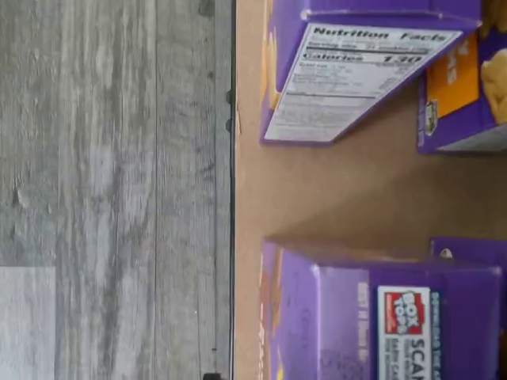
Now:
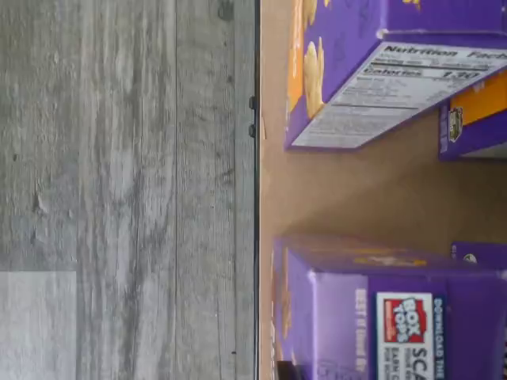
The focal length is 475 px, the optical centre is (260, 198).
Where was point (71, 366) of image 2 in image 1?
[50, 361]
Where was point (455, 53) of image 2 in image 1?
[387, 35]
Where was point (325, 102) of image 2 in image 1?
[279, 91]
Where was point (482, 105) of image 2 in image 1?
[453, 98]
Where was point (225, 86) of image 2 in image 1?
[206, 82]
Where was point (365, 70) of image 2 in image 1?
[304, 56]
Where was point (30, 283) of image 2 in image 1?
[10, 278]
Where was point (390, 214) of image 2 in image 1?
[366, 209]
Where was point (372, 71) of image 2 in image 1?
[312, 56]
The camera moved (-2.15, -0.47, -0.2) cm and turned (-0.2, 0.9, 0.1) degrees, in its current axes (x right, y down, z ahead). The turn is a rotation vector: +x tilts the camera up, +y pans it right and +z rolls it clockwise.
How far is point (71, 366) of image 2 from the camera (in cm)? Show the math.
Same point in image 1: (50, 361)
Lens distortion: small
With the camera's turn undone = (50, 361) rotated by (0.2, -0.9, -0.1) degrees = (42, 361)
Disparity in x = 42 - 71 = -29 px
Pixels from centre = 42 - 260 = -218 px
Depth = (focal length * move right - pixels from centre * move ahead) / disparity = (475 * (-2.15) - (-218) * (-0.2)) / (-29) = (-1021.25 - 43.6) / (-29) = -1064.85 / (-29) = 36.7 cm
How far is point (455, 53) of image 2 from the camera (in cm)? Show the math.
Same point in image 1: (387, 35)
Lens distortion: small
With the camera's turn undone = (387, 35) rotated by (0.2, -0.9, -0.1) degrees = (379, 34)
Disparity in x = 379 - 455 = -76 px
Pixels from centre = 379 - 260 = 119 px
Depth = (focal length * move right - pixels from centre * move ahead) / disparity = (475 * (-2.15) - 119 * (-0.2)) / (-76) = (-1021.25 - (-23.8)) / (-76) = -997.45 / (-76) = 13.1 cm
